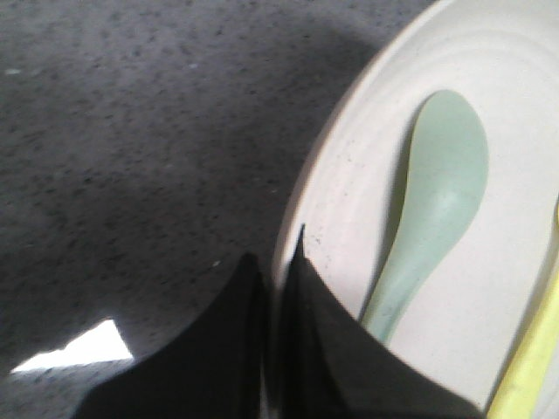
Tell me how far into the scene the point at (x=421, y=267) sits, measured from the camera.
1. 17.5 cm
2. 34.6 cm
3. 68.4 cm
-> 1
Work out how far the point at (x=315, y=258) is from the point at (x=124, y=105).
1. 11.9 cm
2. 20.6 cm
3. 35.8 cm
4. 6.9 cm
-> 1
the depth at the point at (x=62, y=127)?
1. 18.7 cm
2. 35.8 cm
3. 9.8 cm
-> 1
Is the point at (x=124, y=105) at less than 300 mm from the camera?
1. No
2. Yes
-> 2
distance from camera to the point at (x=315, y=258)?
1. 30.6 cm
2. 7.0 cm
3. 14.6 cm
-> 3
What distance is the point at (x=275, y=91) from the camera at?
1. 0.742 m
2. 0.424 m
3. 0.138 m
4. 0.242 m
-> 4
